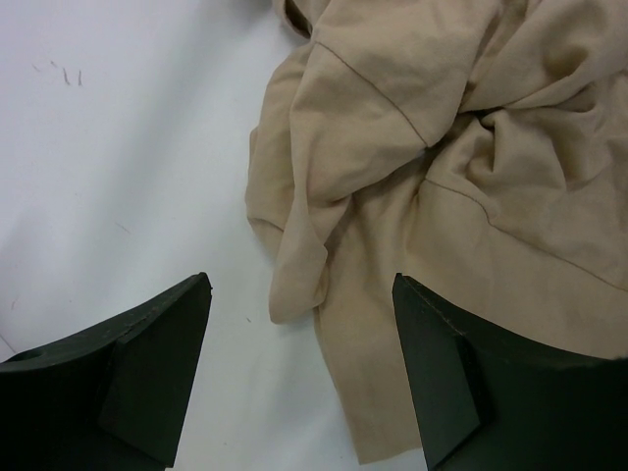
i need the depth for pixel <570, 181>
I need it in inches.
Roughly 8 inches.
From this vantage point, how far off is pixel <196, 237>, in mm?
Roughly 291 millimetres.
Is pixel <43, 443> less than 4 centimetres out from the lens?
No.
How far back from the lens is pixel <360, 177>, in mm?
Roughly 205 millimetres.
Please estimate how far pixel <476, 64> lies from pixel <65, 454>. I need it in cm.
Roughly 20 centimetres.
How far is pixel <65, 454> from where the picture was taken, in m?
Roughly 0.07 metres.
